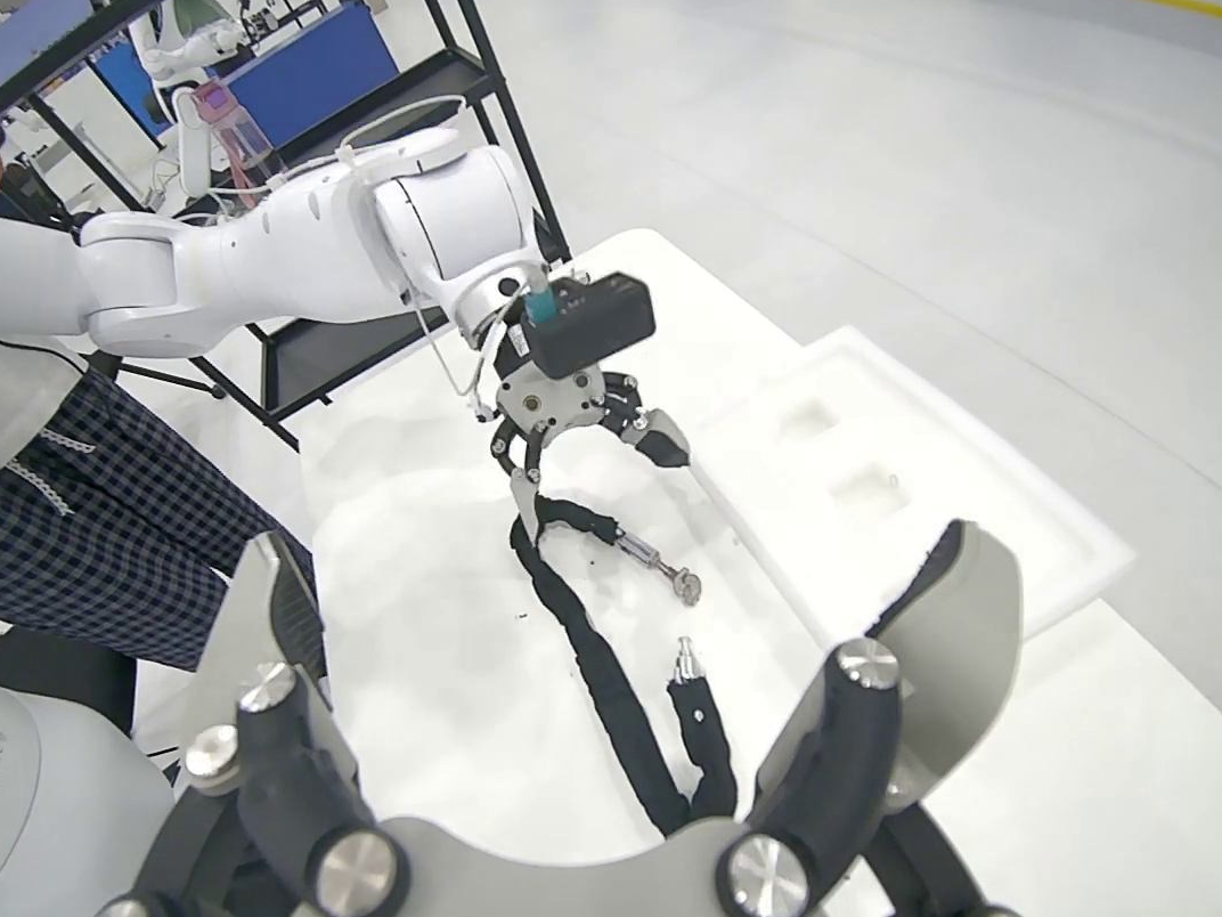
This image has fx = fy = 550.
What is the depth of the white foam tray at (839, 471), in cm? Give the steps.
Physical span ≈ 21.2 cm
Edge pixels: (783, 595), (997, 437)
Apparent span = √((997 − 783)² + (595 − 437)²) = 266 px
Distance = focal length × physical span ÷ apparent span = 550 × 21.2 ÷ 266 = 43.8 cm
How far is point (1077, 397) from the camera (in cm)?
107.3
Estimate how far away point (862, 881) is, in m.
0.335
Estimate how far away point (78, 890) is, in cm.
36.3
